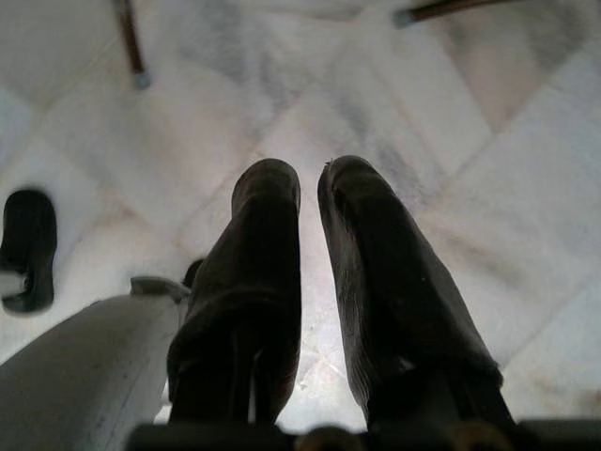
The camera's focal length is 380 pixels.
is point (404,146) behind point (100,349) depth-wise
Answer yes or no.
Yes.
